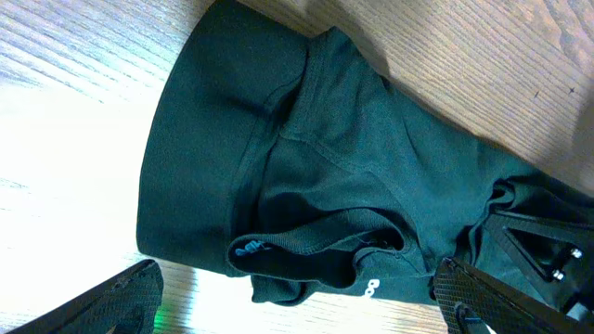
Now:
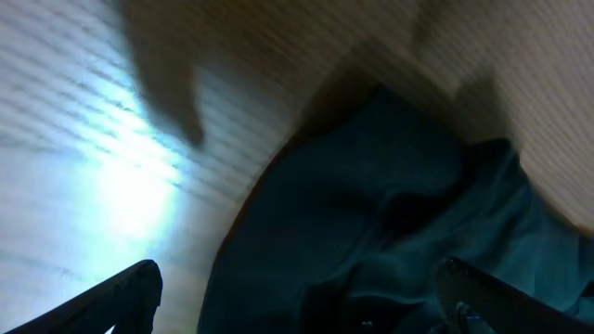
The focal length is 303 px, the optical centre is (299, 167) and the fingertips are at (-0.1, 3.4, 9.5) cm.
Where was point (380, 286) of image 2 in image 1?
[287, 182]
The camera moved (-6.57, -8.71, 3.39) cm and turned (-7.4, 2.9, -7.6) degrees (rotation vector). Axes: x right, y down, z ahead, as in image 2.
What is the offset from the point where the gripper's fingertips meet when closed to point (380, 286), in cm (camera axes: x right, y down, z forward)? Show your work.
Same point in image 1: (287, 182)
Lens distortion: small
Corrected for the turn = (287, 182) rotated by (7.4, -2.9, 7.6) degrees = (272, 140)
Shift in y = 140 - 286 = -146 px
Pixels from centre = 140 - 167 = -27 px
Depth = (focal length * move down - pixels from centre * move ahead) / shift = (303 * (-8.71) - (-27) * 3.39) / (-146) = (-2639.13 - (-91.53)) / (-146) = -2547.6 / (-146) = 17.4 cm
Right of the camera = (x - centre x) * depth / focal length = (380 - 299) * 17.4 / 303 = 4.7 cm
Down from the camera = (y - centre y) * depth / focal length = (286 - 167) * 17.4 / 303 = 6.8 cm
From the fingertips = (right, down, depth) - fingertips = (4.7, 6.8, 17.4) - (-0.1, 3.4, 9.5) = (4.8, 3.4, 7.9) cm
Would the fingertips close on that exact spot? no
